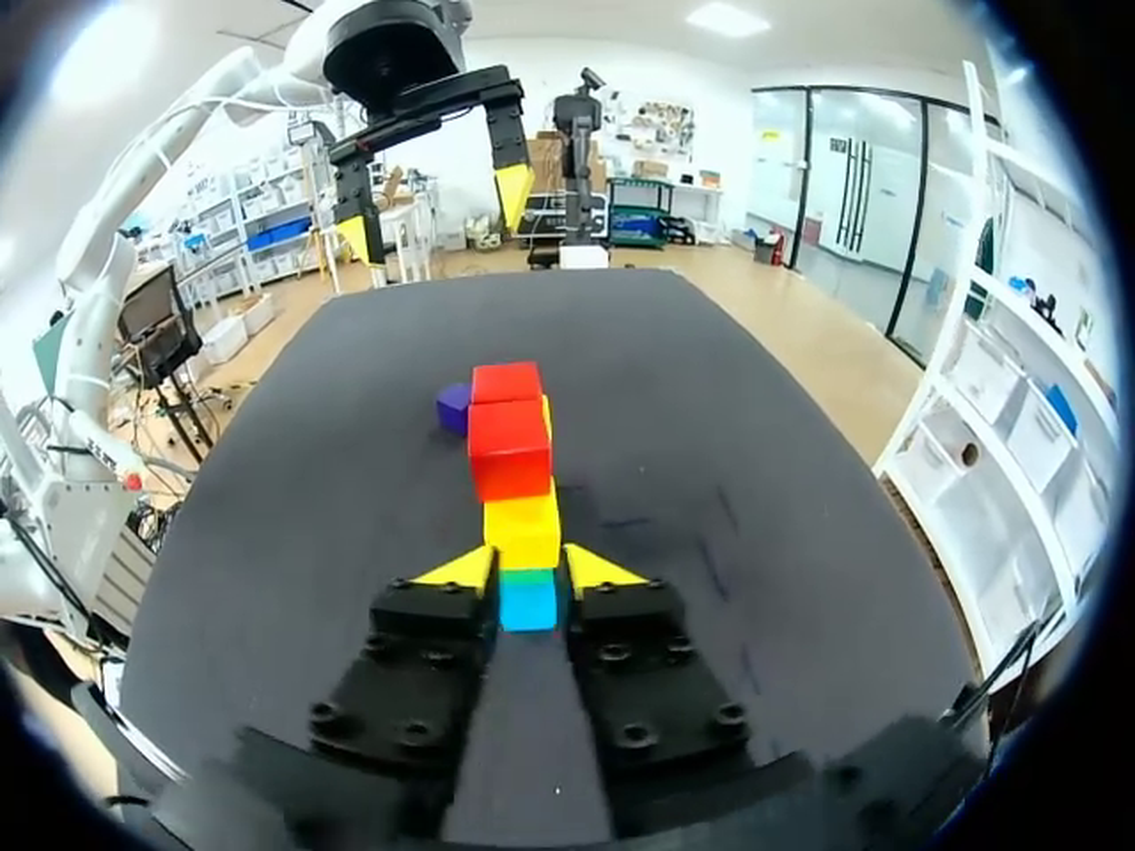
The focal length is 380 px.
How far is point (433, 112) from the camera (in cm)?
17.4
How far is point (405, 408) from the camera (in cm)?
34.8
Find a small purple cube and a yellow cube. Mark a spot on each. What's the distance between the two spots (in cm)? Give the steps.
Small purple cube: at (454, 399), depth ≈ 30.6 cm
Yellow cube: at (522, 527), depth ≈ 14.2 cm
Gap across the image ≈ 8.5 cm
Depth gap = 30.6 - 14.2 = 16.4 cm
Distance = √(gap across the image² + depth gap²) = √(8.5² + 16.4²) = 18.5 cm
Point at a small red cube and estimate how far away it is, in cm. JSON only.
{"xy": [509, 444], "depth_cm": 13.7}
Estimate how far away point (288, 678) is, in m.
0.143
